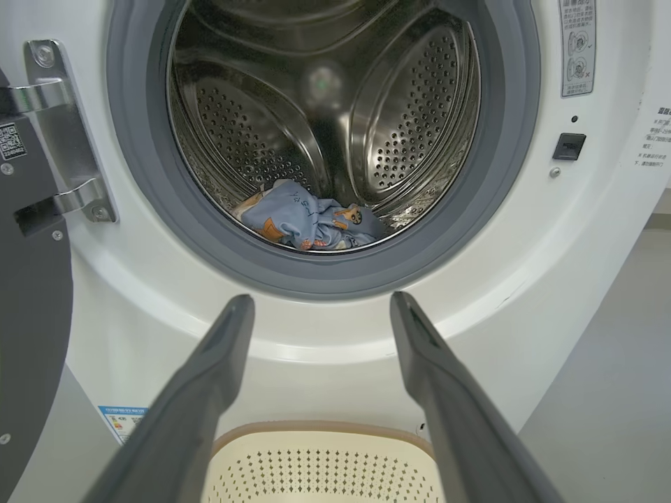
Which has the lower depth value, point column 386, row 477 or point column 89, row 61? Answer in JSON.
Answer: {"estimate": "point column 89, row 61"}
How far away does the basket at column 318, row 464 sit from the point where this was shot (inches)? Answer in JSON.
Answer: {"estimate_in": 16.6}
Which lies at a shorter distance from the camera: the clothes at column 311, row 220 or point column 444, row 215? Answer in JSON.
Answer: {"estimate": "point column 444, row 215"}
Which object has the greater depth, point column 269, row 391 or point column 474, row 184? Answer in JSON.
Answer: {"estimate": "point column 269, row 391"}
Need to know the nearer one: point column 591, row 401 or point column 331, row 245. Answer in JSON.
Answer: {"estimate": "point column 331, row 245"}
